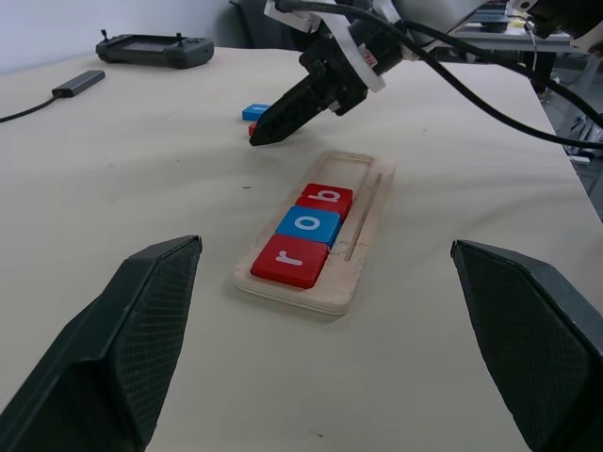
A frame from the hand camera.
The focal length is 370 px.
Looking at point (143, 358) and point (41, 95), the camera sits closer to point (143, 358).
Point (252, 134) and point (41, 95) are 0.366 m apart.
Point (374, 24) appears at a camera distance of 0.243 m.
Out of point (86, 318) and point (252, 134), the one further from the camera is point (252, 134).
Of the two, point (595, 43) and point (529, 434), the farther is point (595, 43).
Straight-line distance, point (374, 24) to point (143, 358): 0.250 m.
